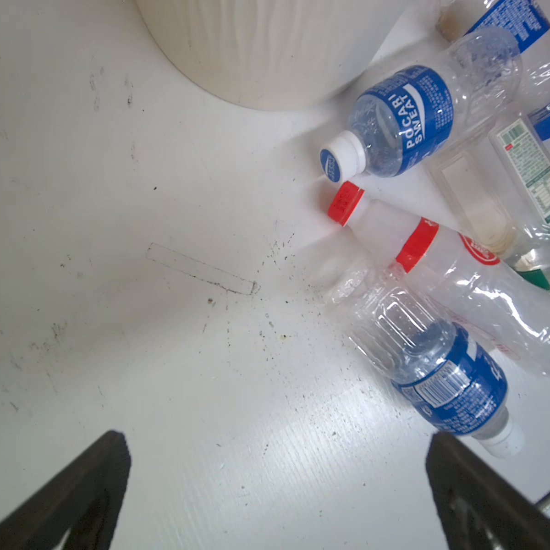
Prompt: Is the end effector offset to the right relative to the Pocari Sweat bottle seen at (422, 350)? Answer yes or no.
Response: no

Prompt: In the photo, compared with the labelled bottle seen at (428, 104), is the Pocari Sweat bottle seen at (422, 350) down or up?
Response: down

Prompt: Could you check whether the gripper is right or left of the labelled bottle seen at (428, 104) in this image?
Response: left

